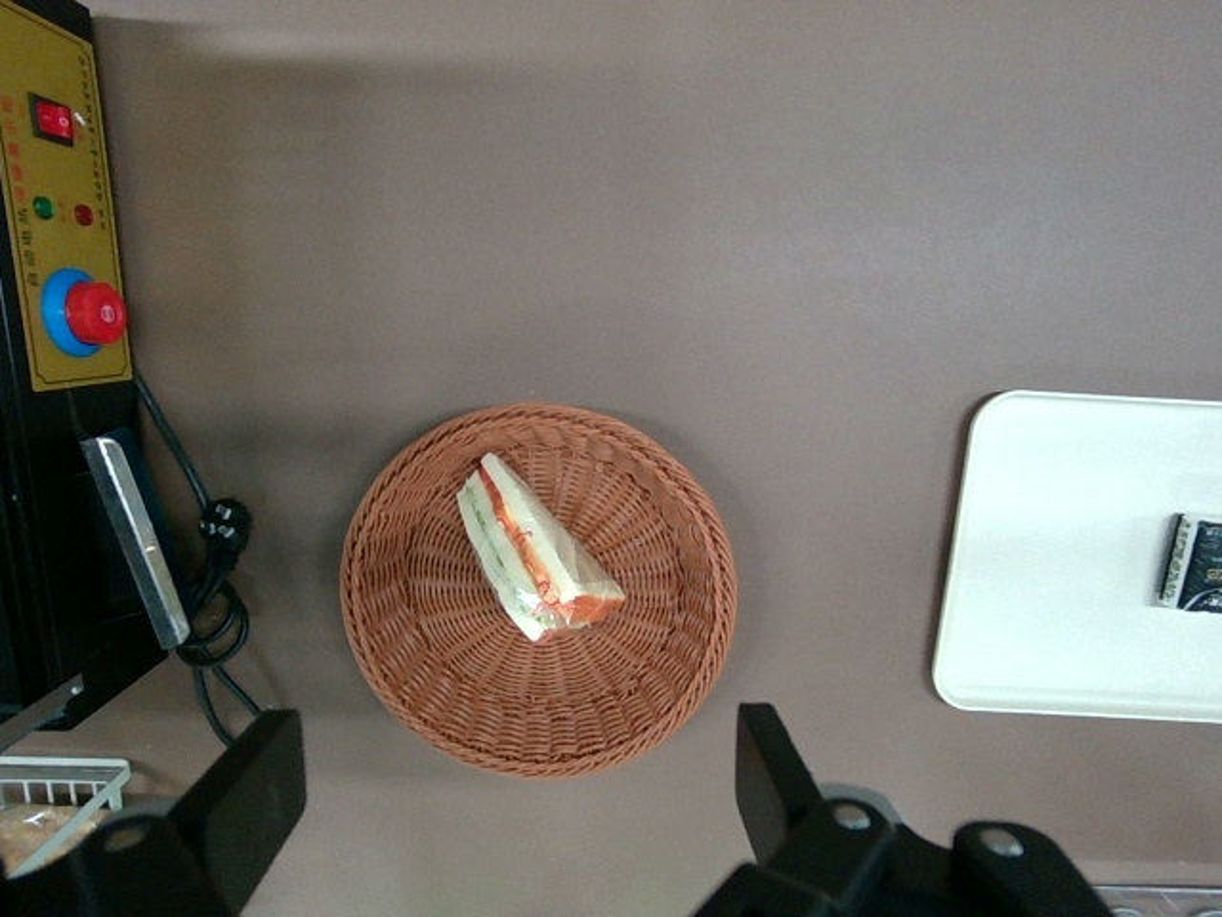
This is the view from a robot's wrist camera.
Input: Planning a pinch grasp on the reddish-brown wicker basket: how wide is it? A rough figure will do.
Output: 29 centimetres
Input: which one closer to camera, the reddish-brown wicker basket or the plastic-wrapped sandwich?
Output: the plastic-wrapped sandwich
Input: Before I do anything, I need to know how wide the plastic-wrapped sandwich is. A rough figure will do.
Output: 6 centimetres
